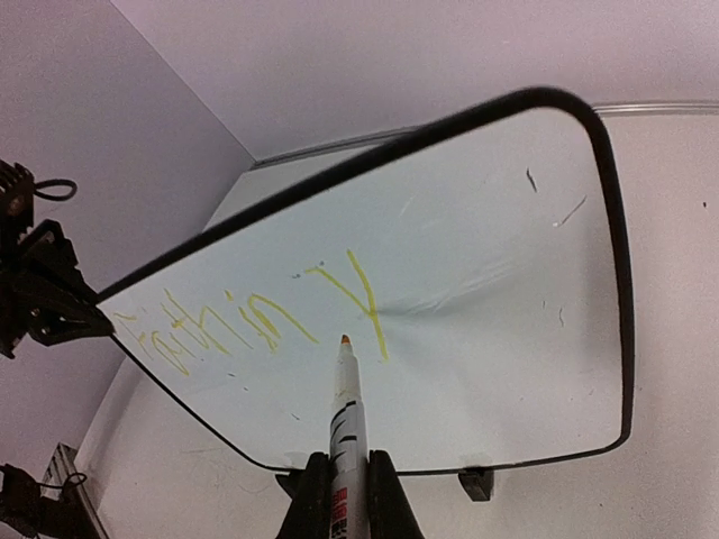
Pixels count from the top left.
### What's the depth of the marker near (343, 417) in this frame? A rough figure will do.
Approximately 4 inches

### Please identify which of the point at (581, 472) and the point at (466, 136) is nearest the camera.
The point at (466, 136)

### Work out how far the point at (96, 457) is from the camera's viewpoint. A rough figure will do.
Approximately 20 inches

### Now find how far the marker near (343, 417) is from the point at (227, 80). A rough figure will do.
Approximately 29 inches

### Calculate the distance from the point at (581, 472) to the point at (466, 136). A rough figure will do.
Approximately 9 inches

### The point at (525, 348) is how far from the camera? A rough figure will do.
Approximately 6 inches

